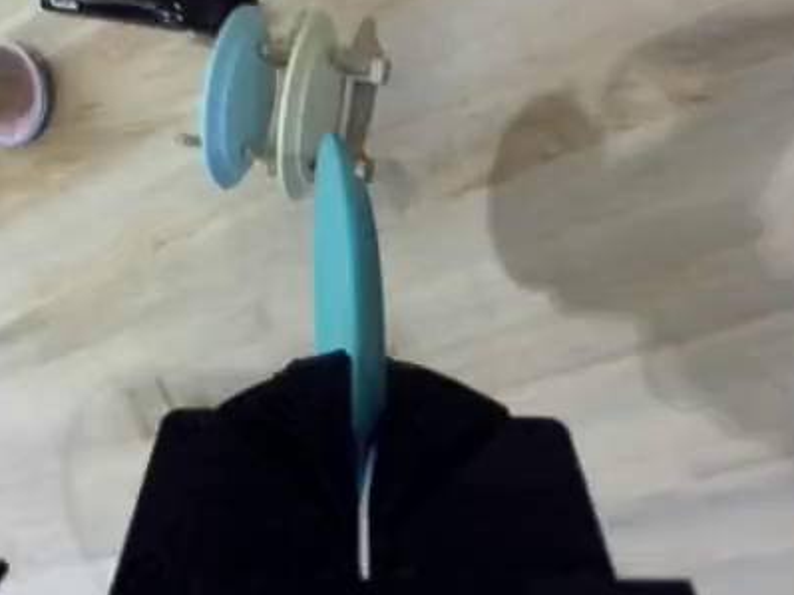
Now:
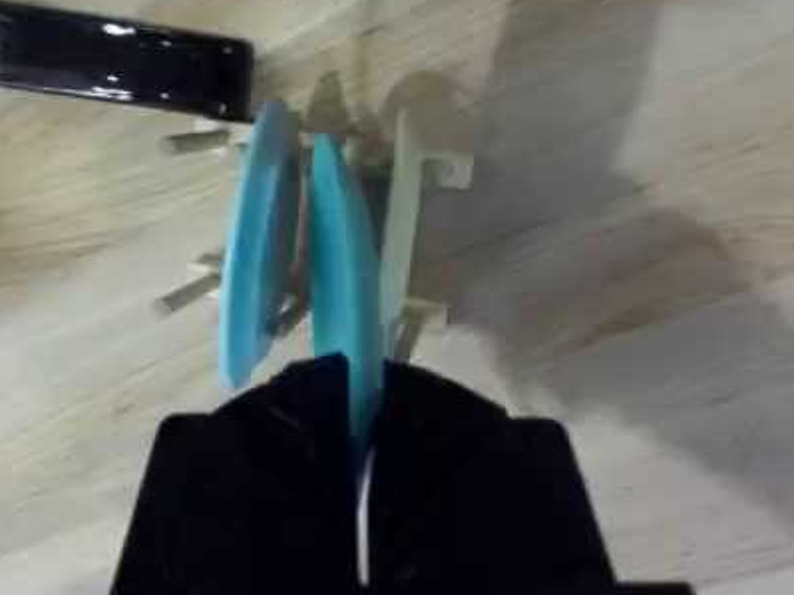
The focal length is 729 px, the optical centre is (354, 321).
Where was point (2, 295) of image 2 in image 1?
[91, 162]
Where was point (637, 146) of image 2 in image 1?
[491, 58]
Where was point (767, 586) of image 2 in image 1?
[581, 378]
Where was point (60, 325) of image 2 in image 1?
[125, 182]
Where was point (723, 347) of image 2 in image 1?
[547, 197]
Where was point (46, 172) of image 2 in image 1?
[127, 77]
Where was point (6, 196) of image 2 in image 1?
[101, 93]
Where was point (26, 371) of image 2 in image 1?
[100, 215]
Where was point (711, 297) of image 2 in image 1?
[539, 161]
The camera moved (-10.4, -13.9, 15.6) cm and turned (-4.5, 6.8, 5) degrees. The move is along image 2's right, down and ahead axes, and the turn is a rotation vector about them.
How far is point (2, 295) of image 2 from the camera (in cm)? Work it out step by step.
Match in image 1: (91, 162)
Lens distortion: small
Corrected for the turn = (91, 162) rotated by (4.5, -6.8, -5) degrees = (-35, 120)
Parallax in y = 120 - 295 = -175 px
Pixels from centre = 120 - 321 = -201 px
Depth = (focal length * move down - pixels from centre * move ahead) / parallax = (729 * (-13.9) - (-201) * 15.6) / (-175) = (-10133.1 - (-3135.6)) / (-175) = -6997.5 / (-175) = 40.0 cm
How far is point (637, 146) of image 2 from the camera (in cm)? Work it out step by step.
Match in image 1: (491, 58)
Lens distortion: small
Corrected for the turn = (491, 58) rotated by (4.5, -6.8, -5) degrees = (380, -12)
Parallax in x = 380 - 637 = -257 px
Pixels from centre = 380 - 354 = 26 px
Depth = (focal length * move right - pixels from centre * move ahead) / parallax = (729 * (-10.4) - 26 * 15.6) / (-257) = (-7581.6 - 405.6) / (-257) = -7987.2 / (-257) = 31.1 cm
